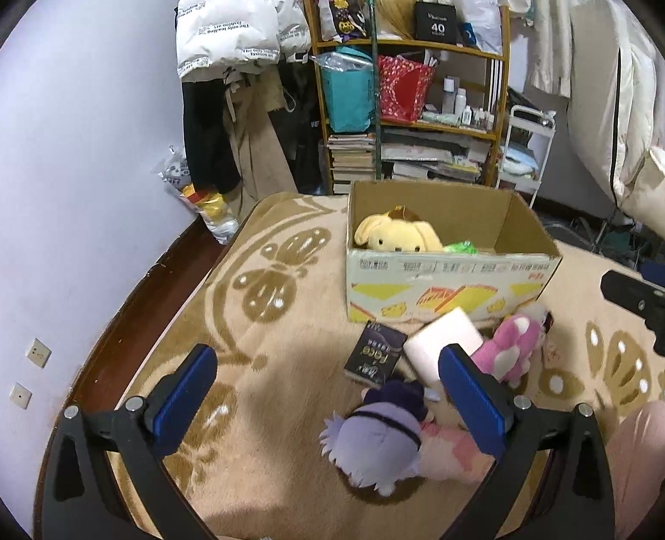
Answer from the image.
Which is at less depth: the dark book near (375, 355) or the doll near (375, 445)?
The doll.
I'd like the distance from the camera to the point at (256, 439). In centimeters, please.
22.4 cm.
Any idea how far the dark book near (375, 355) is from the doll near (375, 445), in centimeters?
10.7 cm.
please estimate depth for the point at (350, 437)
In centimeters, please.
17.2 cm.
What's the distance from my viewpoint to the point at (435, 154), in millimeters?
936 mm.
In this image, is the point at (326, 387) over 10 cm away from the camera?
Yes.
